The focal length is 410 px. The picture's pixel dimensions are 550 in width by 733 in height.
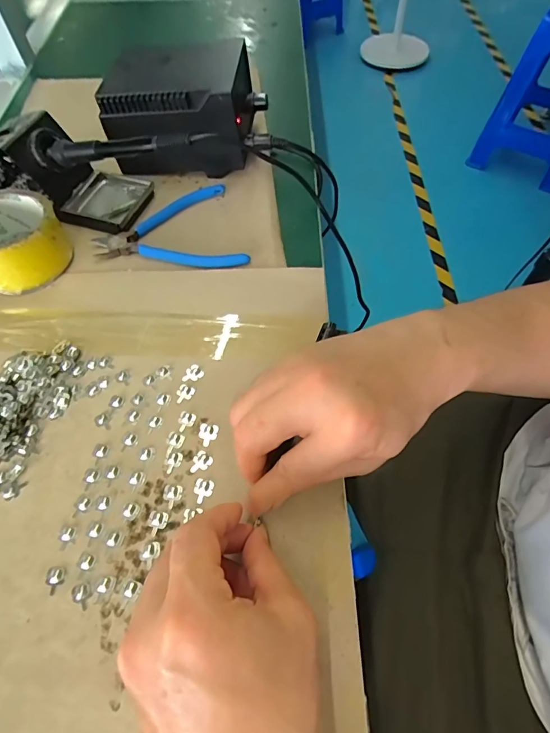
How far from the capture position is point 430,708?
0.304m

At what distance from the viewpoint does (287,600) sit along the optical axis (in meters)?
0.200

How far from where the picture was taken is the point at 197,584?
17.5cm

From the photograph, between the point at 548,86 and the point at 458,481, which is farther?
the point at 548,86

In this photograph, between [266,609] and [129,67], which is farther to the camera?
[129,67]

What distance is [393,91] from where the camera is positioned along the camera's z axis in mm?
2187

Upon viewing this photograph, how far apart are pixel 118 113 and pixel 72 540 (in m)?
0.388

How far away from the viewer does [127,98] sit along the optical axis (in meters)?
0.395

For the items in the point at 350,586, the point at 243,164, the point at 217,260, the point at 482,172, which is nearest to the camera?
the point at 350,586

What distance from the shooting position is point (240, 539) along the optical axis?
24.8 cm

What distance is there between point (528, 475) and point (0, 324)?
0.508 metres

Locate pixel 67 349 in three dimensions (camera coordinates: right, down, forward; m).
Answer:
(-0.170, -0.014, 0.336)

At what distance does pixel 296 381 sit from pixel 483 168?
1897 millimetres

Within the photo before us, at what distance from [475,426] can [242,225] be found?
311 millimetres

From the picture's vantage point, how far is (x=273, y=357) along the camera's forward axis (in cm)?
33.8

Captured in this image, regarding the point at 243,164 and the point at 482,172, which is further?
the point at 482,172

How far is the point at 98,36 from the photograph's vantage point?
74.2cm

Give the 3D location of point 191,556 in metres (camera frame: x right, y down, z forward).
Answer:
(-0.038, 0.086, 0.187)

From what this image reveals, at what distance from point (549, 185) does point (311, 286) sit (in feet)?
5.827

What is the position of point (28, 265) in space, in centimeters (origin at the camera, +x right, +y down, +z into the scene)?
(-21.3, -8.7, 35.6)

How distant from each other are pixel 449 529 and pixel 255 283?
29.3 centimetres

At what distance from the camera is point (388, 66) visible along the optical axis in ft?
7.560

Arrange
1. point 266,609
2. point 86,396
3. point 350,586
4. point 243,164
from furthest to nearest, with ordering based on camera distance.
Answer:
point 243,164, point 86,396, point 350,586, point 266,609
